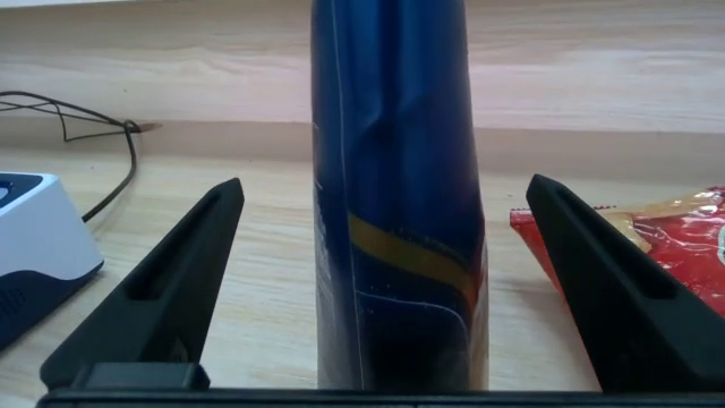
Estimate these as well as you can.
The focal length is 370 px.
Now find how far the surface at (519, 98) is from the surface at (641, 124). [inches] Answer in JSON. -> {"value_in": 5.2}
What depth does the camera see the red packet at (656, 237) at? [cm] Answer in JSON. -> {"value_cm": 15.3}
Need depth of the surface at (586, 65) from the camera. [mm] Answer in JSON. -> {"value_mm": 385}
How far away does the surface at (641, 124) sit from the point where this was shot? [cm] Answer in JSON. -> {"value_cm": 40.0}
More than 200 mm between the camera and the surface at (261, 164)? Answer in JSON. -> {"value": true}
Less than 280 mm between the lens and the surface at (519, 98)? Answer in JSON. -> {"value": false}
